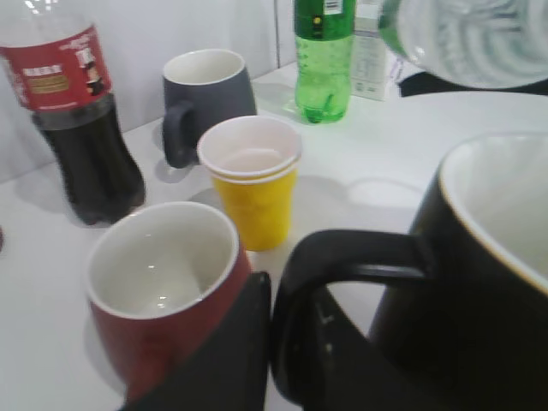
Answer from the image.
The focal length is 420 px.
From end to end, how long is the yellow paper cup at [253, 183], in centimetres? 9.2 centimetres
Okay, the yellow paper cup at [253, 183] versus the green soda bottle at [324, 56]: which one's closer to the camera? The yellow paper cup
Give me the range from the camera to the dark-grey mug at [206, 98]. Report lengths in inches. 14.3 inches
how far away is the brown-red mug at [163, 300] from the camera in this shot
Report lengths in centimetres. 26.9 centimetres
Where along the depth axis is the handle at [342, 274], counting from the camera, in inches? 3.5 inches
